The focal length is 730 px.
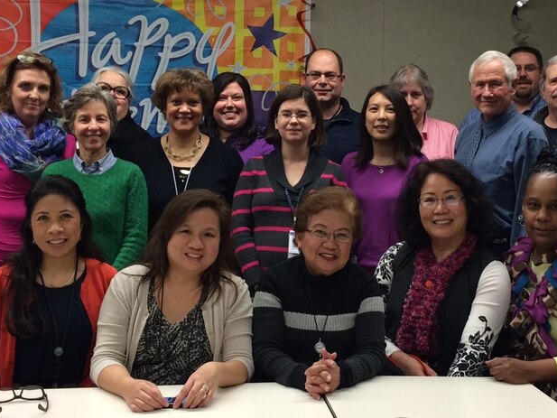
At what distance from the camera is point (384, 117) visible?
3039mm

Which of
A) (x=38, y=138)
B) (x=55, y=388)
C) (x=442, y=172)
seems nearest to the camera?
(x=55, y=388)

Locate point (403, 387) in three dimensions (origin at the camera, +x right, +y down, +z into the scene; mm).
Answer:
(356, 507, 2058)

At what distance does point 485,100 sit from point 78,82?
2.59m

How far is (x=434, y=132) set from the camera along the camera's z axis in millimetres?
3685

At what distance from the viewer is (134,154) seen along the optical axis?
317 cm

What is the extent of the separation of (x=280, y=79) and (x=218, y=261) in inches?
102

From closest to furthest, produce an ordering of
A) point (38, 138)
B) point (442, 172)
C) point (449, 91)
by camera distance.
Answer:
point (442, 172) → point (38, 138) → point (449, 91)

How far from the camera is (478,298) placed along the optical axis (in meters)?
2.38

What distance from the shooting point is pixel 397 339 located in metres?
2.49

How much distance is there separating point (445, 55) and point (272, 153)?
7.40 feet

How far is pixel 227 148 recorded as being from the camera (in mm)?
3190

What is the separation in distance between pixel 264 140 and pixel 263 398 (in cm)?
159

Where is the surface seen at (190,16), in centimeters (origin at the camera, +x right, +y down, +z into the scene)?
(-56, -122, 463)

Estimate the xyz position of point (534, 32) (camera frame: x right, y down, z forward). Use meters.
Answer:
(1.71, -1.18, 4.82)

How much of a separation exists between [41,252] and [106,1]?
268 centimetres

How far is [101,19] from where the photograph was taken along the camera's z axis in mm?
4583

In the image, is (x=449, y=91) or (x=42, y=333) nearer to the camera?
(x=42, y=333)

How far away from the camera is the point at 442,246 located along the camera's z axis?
256 cm

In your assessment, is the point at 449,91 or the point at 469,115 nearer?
the point at 469,115

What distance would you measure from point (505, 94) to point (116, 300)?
1.95 m

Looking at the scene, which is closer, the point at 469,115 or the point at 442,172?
the point at 442,172

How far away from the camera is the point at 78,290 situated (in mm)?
2329
